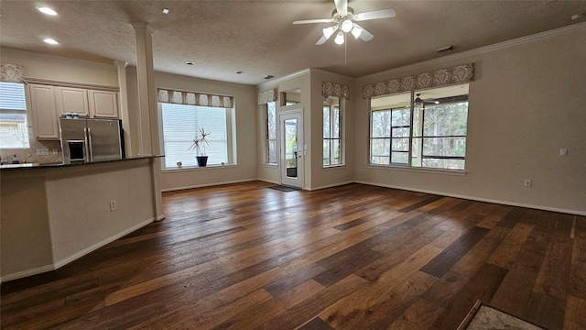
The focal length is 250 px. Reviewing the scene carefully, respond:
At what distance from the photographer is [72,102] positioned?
4973 millimetres

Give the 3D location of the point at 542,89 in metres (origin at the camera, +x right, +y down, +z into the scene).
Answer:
(4.13, -1.25, 4.09)

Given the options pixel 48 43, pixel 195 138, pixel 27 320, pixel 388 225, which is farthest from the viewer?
pixel 195 138

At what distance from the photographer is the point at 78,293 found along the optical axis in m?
2.03

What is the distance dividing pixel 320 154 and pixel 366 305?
4.66 metres

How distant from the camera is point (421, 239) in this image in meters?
3.04

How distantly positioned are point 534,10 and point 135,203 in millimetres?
6036

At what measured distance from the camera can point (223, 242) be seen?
9.97 feet

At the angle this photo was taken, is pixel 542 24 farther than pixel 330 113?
No

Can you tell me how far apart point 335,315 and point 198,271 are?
135 centimetres

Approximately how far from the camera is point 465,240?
2.99 metres

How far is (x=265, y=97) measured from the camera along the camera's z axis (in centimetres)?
724

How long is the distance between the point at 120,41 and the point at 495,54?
21.7ft

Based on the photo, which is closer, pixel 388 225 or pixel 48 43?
pixel 388 225

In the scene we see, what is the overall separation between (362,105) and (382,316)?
5.85 meters

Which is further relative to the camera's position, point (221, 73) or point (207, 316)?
point (221, 73)

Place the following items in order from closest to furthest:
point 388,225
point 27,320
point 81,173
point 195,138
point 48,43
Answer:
point 27,320
point 81,173
point 388,225
point 48,43
point 195,138

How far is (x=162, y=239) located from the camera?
10.3 ft

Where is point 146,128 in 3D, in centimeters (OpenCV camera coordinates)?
(-223, -55, 378)

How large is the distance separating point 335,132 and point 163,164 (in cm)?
454

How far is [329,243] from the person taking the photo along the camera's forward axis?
296cm

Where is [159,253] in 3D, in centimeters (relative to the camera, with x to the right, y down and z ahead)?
(-149, 99, 276)

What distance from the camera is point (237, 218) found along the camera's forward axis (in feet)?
13.0
